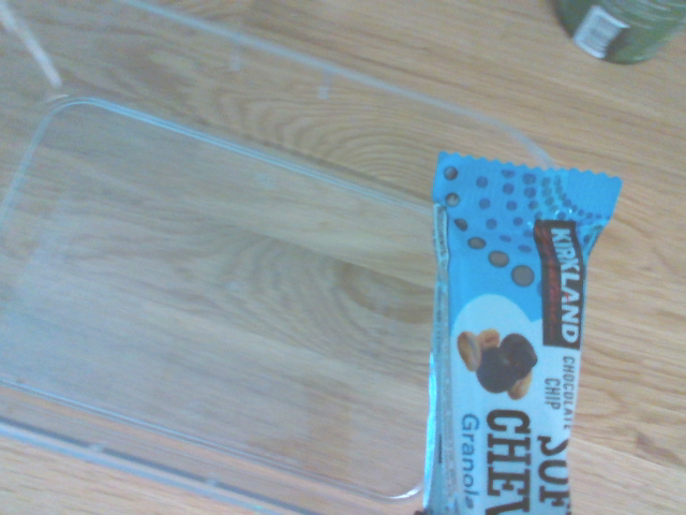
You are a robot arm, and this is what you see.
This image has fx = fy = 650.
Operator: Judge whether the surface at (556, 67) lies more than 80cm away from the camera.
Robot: no
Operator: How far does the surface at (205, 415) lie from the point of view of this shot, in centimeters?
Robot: 30cm
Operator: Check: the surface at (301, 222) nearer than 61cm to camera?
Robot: yes
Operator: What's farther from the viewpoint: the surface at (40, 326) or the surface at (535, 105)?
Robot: the surface at (535, 105)
